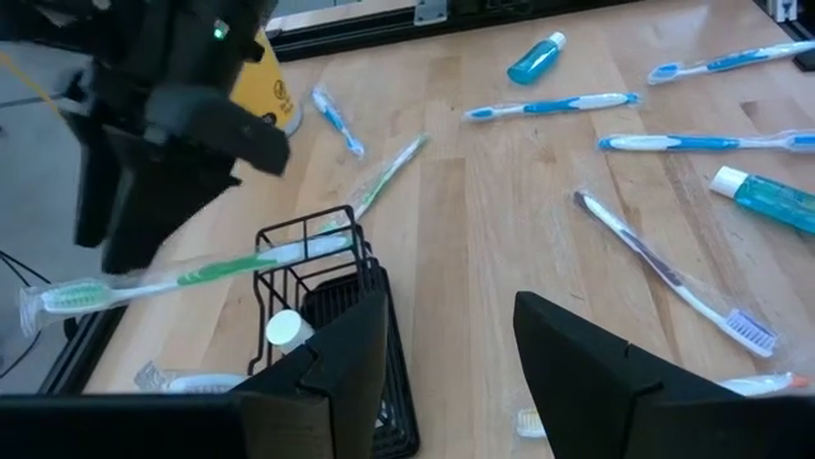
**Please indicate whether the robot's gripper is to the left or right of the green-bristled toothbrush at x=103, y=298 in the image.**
right

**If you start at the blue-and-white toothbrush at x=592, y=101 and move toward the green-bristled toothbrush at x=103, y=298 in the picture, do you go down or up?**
down

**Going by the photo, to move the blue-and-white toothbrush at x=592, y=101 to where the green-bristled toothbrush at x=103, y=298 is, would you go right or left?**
left

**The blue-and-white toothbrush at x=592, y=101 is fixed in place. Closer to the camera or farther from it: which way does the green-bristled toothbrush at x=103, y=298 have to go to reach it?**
farther

